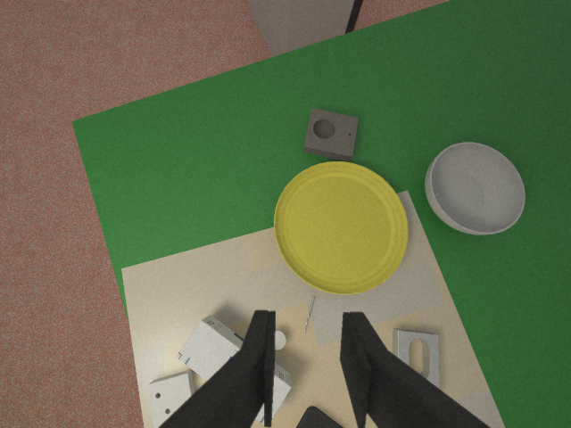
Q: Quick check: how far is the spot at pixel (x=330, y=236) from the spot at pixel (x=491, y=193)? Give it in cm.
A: 27 centimetres
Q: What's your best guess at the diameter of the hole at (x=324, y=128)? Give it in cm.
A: 4 centimetres
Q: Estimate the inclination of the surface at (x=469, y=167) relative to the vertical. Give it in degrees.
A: 58 deg
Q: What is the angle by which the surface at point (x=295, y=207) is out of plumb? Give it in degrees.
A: 88 deg
